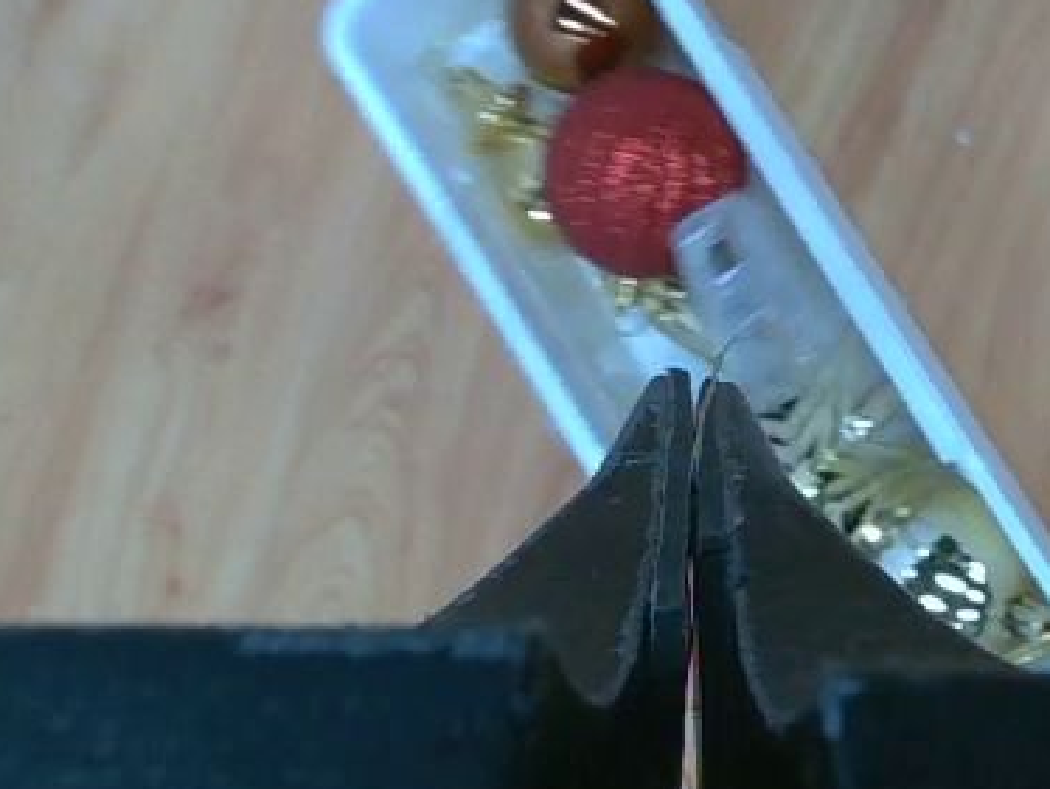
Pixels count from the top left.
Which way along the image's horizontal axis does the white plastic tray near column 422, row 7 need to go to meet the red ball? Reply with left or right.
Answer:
right
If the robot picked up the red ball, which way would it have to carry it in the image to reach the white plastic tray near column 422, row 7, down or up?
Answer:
up
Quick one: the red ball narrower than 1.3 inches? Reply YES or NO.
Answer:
NO
